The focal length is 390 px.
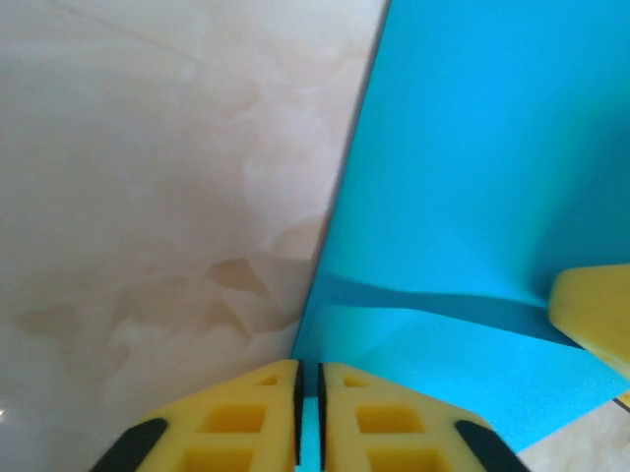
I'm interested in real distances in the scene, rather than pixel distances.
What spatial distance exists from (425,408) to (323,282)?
0.129 feet

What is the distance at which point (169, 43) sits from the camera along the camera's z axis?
0.073 m

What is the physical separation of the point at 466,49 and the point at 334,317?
8.0cm

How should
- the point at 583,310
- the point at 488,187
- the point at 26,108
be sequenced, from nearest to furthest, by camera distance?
the point at 26,108
the point at 583,310
the point at 488,187

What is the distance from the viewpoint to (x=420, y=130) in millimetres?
102

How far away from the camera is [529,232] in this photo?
0.126 meters

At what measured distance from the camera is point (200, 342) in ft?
0.290

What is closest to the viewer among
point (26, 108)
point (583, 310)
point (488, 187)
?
point (26, 108)

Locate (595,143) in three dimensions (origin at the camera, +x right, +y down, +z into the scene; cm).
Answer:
(9.9, -3.3, 13.3)

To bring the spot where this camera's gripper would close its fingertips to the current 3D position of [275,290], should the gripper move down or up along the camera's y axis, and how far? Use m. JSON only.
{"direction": "up", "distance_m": 0.022}

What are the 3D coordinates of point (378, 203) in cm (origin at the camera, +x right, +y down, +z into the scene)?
(1.8, -0.9, 10.0)

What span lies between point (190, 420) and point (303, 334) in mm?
40

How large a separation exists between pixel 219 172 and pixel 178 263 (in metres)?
0.021

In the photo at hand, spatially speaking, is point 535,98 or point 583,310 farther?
point 535,98

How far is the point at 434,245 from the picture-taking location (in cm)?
11.0

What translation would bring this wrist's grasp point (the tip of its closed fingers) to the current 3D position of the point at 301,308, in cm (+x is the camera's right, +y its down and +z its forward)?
(-0.3, -1.7, 0.4)

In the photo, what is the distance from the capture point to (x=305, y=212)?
9.3cm

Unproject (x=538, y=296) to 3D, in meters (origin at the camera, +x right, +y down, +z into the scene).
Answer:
(0.076, 0.019, 0.126)

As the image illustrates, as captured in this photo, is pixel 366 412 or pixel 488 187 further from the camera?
pixel 488 187

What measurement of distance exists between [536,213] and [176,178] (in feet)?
0.369

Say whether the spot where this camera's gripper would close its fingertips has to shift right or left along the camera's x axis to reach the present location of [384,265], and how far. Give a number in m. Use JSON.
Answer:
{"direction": "right", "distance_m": 0.020}

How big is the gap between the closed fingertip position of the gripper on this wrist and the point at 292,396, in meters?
0.022

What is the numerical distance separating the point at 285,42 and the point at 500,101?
0.221 feet

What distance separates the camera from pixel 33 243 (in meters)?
0.071

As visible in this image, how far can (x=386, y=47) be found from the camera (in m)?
0.092

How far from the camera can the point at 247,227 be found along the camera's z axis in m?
0.088
